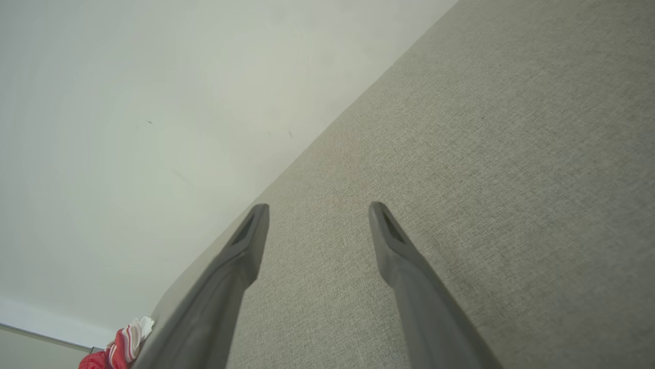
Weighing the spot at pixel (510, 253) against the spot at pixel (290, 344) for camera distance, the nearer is the spot at pixel (510, 253).
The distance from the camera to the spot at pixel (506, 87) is 0.188 meters.
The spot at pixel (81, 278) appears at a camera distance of 0.814 meters.
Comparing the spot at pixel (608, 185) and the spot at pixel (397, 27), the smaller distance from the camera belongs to the spot at pixel (608, 185).
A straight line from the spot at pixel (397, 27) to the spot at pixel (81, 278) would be 1.181 meters long.
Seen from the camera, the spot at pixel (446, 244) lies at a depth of 0.160 meters.
